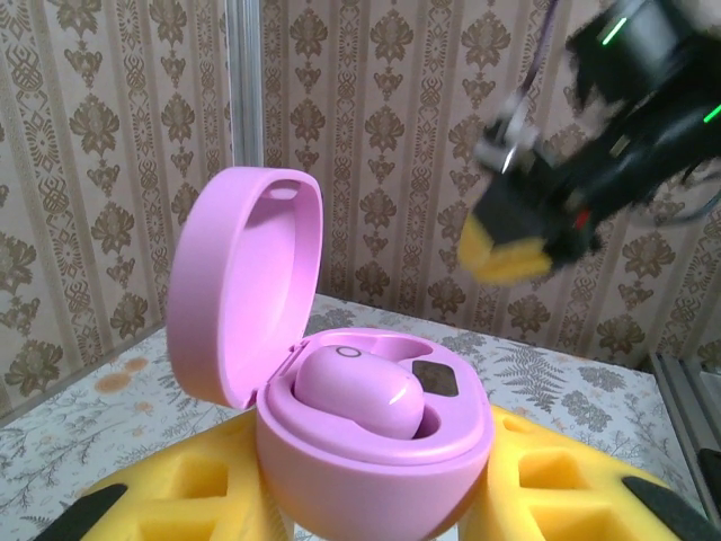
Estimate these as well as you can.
The z-distance from the camera to the pink case at pixel (377, 457) is 6.0 centimetres.
The estimated depth of the surface at (267, 138) from the camera is 80.3 centimetres.
As for the surface at (41, 45) and the surface at (127, 482), the farther away is the surface at (41, 45).
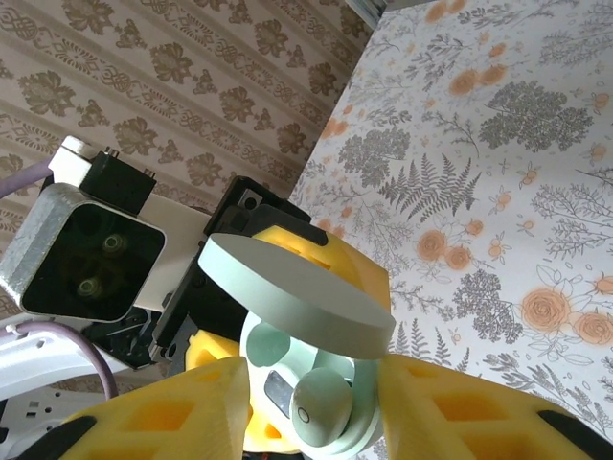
The z-distance from the camera to the earbud at pixel (321, 407) is 8.9 centimetres.
The estimated depth of the surface at (378, 117) from the camera is 63.1 centimetres.
As for the surface at (59, 298) and the surface at (299, 294), the farther away is the surface at (59, 298).
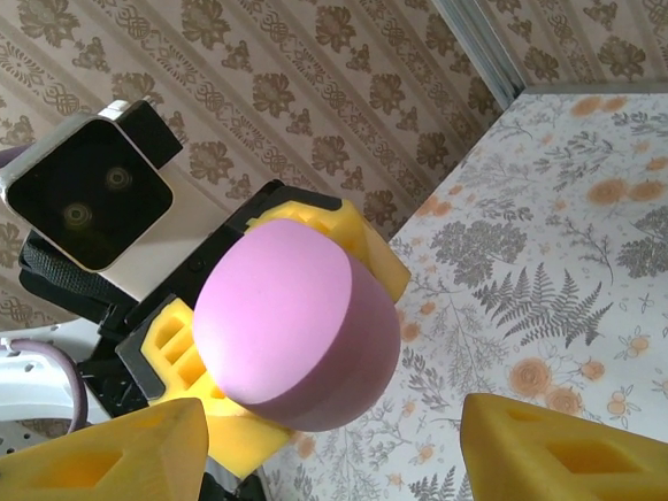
The z-distance from the camera to the surface at (77, 290) is 21.5 centimetres.
The estimated depth of the case at pixel (297, 321) from the camera is 9.1 centimetres.
As for the surface at (261, 120) and the surface at (580, 295), the farther away is the surface at (261, 120).
